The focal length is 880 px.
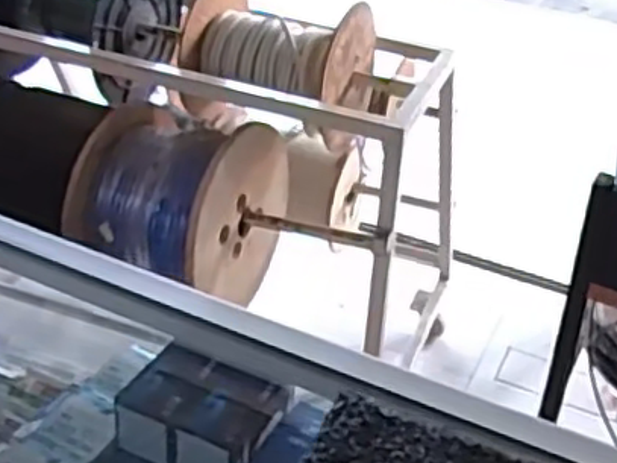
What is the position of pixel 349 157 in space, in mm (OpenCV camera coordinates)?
(105, -184, 2146)

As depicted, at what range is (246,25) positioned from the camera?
5.192ft

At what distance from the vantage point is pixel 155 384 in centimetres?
62.3

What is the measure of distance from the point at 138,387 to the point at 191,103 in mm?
1064

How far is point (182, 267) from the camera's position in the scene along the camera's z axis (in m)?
1.448

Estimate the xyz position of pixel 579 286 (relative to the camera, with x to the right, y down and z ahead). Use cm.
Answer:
(51.9, 10.3, 165.0)

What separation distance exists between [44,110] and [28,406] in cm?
109.2

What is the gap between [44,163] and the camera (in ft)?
5.855

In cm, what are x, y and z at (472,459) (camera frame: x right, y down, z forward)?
(9.8, 13.3, 52.9)

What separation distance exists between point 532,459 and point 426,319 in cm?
184.5

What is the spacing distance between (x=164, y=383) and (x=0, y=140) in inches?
50.33

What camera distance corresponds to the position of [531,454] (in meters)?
0.536

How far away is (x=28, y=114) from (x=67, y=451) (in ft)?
4.167

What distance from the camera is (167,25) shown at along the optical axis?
180.1 cm

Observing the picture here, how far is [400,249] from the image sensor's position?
2371 mm

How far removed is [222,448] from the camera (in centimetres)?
58.3

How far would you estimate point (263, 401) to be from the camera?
62.2 cm
